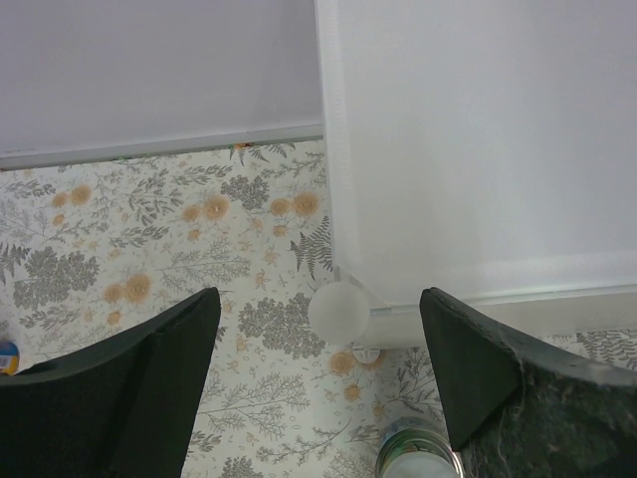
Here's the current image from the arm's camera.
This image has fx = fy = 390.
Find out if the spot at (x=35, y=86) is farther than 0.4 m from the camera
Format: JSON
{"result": true}
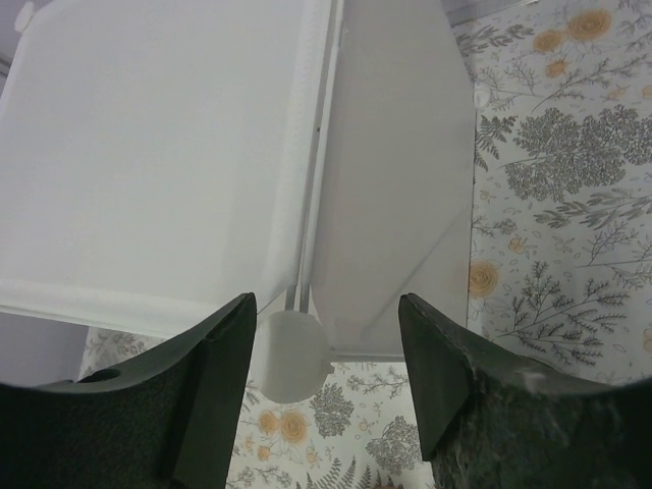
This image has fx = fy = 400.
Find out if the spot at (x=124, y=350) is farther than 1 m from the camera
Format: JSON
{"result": false}
